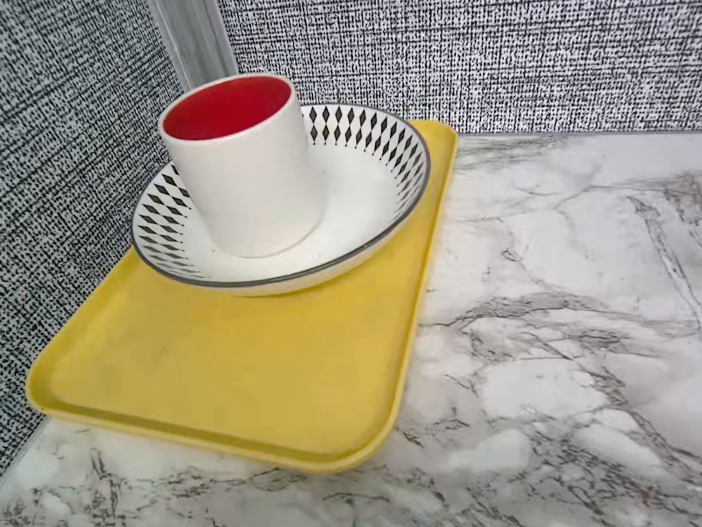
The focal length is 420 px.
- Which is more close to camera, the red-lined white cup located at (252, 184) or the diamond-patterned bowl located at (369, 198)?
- The red-lined white cup
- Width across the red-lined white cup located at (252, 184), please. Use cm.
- 7.7 centimeters
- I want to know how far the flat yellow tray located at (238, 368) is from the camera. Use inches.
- 9.3 inches
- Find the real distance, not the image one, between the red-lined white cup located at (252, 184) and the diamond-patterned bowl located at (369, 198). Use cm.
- 9.3 centimeters
